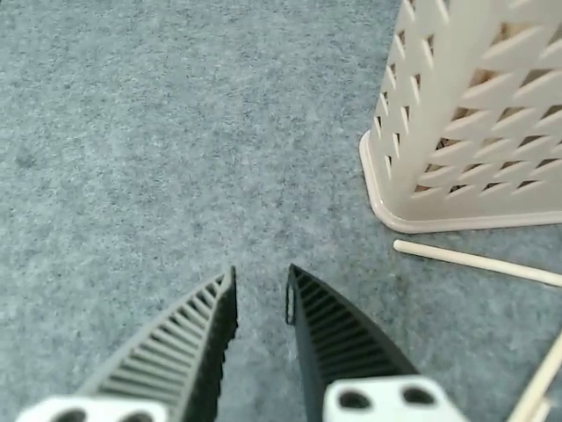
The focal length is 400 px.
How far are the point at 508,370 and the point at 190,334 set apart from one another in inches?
5.51

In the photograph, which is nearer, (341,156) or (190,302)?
(190,302)

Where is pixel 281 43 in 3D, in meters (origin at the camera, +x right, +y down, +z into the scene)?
(0.000, -0.126, 0.295)

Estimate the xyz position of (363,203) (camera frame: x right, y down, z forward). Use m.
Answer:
(0.045, -0.006, 0.215)

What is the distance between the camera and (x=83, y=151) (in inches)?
9.51

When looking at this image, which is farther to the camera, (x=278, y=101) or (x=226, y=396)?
(x=278, y=101)

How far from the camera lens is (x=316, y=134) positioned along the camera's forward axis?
0.797 feet

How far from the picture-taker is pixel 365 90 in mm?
263

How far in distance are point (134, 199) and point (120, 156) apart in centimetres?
3.4

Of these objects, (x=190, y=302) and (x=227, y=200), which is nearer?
(x=190, y=302)

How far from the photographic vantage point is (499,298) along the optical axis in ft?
0.593

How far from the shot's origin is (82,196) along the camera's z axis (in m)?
0.224

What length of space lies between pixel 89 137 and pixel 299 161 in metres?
0.132

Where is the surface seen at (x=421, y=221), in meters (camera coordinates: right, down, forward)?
(0.072, 0.004, 0.202)

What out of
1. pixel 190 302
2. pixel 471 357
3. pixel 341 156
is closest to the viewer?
pixel 190 302

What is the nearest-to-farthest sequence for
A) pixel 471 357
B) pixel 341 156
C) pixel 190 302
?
pixel 190 302, pixel 471 357, pixel 341 156

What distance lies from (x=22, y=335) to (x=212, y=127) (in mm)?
149

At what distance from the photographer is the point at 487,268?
18.6 cm

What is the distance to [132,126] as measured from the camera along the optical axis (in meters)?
0.251

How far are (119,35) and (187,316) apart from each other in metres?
0.272

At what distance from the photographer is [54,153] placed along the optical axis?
24.2 centimetres

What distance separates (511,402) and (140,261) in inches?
6.97

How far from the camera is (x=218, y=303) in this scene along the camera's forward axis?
0.358 ft
